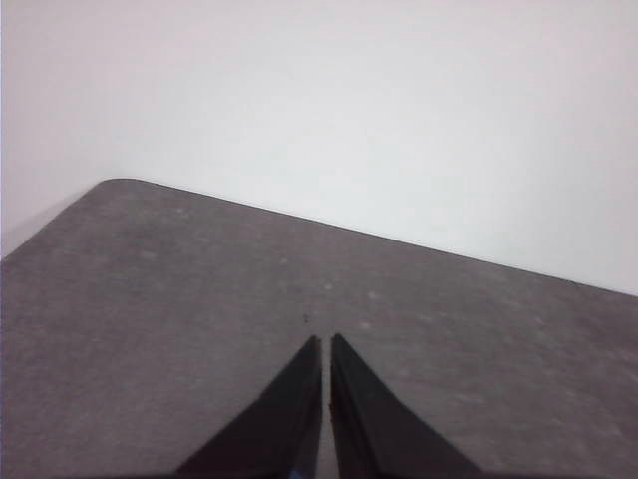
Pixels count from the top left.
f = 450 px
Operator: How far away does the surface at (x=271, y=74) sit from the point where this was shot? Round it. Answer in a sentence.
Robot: In this image, the depth of the surface at (x=271, y=74) is roughly 26 in.
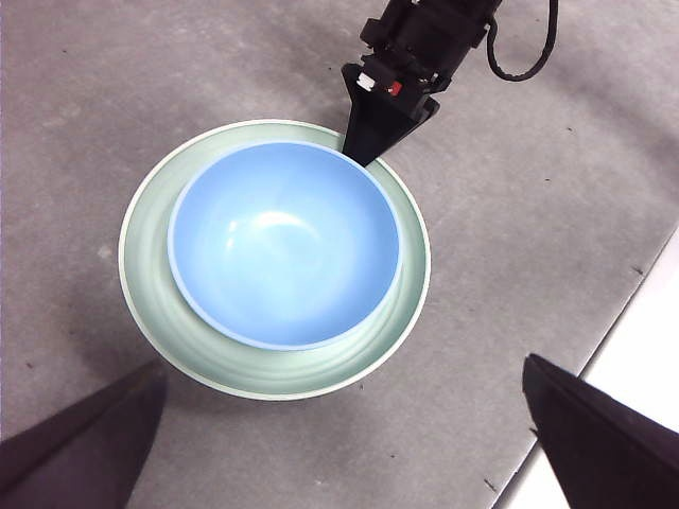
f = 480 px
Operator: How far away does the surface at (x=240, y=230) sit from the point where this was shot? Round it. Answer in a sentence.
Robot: In this image, the depth of the surface at (x=240, y=230) is roughly 13 in.
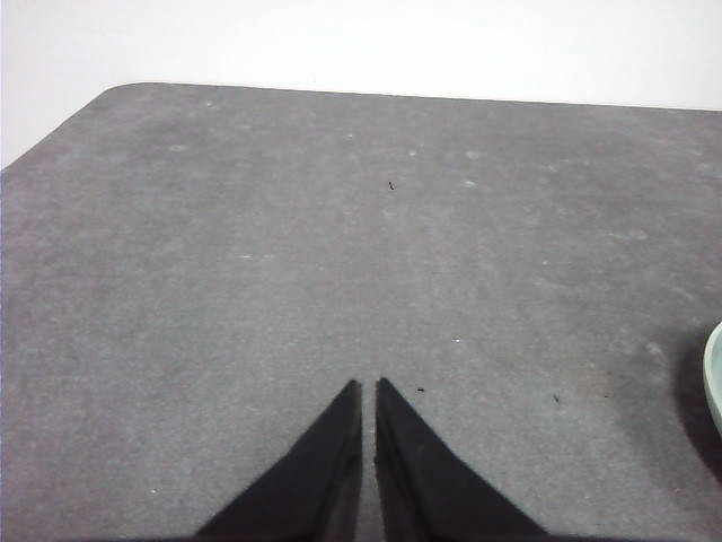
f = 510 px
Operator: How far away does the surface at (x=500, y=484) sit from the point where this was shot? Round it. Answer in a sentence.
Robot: In this image, the depth of the surface at (x=500, y=484) is roughly 9 in.
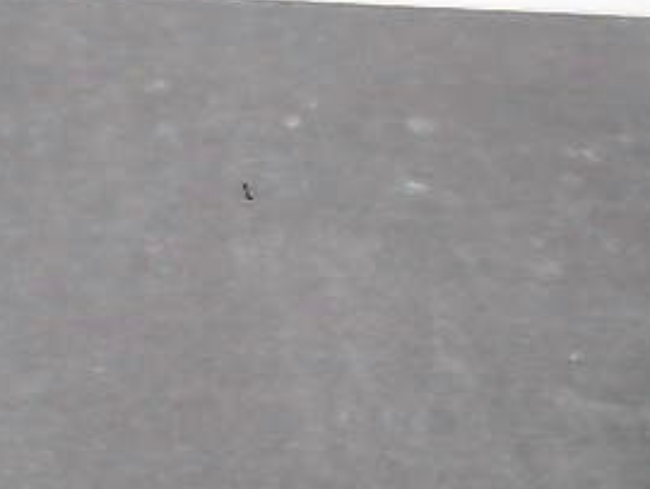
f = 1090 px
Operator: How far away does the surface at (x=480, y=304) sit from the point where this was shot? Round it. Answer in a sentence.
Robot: In this image, the depth of the surface at (x=480, y=304) is roughly 16 in.
